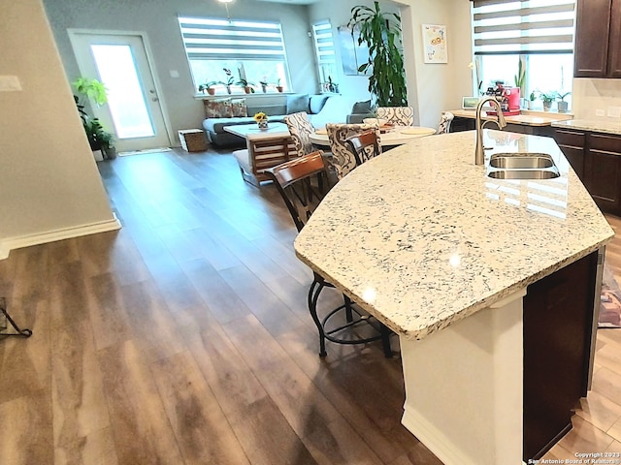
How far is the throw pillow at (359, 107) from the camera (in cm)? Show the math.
Edge pixels: (352, 107), (371, 106)
Actual span: about 29.1 cm
Span in the image = sqrt((371 - 352)^2 + (107 - 106)^2) = 19 px
Focal length: about 400 px
Distance from the camera = focal length * actual span / span in the image = 400 * 29.1 / 19 = 612.6 cm
